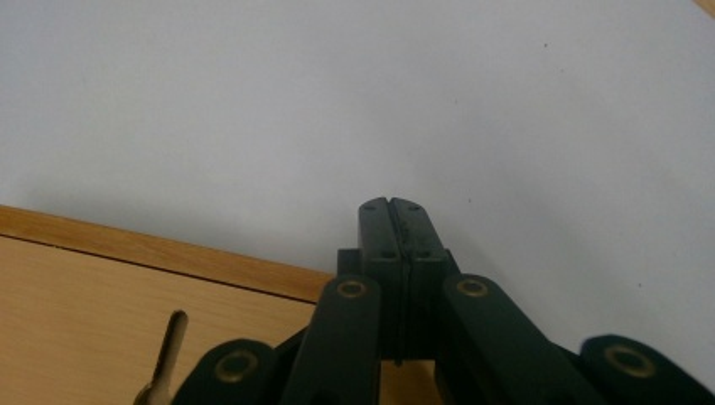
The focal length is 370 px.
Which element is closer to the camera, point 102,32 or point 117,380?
point 117,380

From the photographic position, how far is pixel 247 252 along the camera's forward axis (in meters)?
0.126

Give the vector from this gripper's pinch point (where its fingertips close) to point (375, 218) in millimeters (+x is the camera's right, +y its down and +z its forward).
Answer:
(-4, -4, -18)

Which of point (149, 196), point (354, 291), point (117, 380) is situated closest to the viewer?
point (354, 291)

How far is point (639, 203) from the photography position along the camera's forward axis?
0.417 ft

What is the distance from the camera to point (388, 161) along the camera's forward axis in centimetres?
13.3

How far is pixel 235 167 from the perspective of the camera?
13.4 cm

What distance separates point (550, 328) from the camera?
0.387ft

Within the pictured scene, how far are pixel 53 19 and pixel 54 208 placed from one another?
84 mm

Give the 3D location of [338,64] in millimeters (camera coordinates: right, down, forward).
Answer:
(-7, -54, 143)

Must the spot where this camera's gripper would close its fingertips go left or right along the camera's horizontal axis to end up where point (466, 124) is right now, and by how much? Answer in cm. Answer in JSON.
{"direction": "right", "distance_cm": 3.2}

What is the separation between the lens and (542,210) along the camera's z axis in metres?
0.127

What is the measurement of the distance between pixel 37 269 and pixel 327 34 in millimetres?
131

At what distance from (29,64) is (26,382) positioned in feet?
0.400

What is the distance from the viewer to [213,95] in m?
0.142

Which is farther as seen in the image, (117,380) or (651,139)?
(651,139)

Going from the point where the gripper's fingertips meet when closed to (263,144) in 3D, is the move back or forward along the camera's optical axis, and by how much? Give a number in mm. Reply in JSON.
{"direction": "forward", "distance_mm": 24}

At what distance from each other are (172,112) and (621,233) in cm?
16.9

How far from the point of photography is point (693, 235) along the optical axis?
124 mm

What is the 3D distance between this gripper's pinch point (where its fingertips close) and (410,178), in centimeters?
2.8

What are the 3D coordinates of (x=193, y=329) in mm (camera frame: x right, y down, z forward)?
(-48, 37, 107)

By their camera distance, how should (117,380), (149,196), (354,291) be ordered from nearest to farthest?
(354,291) → (117,380) → (149,196)

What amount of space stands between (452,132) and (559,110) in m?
0.041

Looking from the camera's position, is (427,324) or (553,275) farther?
(553,275)

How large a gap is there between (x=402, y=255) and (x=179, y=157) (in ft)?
0.323

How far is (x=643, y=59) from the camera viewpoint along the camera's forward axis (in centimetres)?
14.1

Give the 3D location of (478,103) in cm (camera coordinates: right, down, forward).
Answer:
(4.6, -3.8, 13.8)
